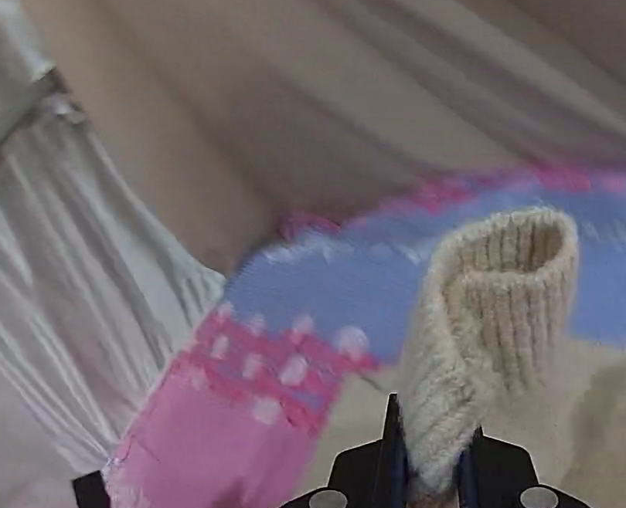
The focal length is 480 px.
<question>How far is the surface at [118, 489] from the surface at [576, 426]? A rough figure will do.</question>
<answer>~24 in</answer>
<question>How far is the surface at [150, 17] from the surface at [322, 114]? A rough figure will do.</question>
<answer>~11 in</answer>
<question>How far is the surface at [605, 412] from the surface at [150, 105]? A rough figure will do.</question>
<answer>~25 in</answer>
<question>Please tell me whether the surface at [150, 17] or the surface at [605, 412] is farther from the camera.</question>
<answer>the surface at [150, 17]</answer>
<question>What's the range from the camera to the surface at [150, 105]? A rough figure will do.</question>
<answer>~24 in</answer>
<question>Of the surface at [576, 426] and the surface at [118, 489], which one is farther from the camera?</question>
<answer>the surface at [118, 489]</answer>
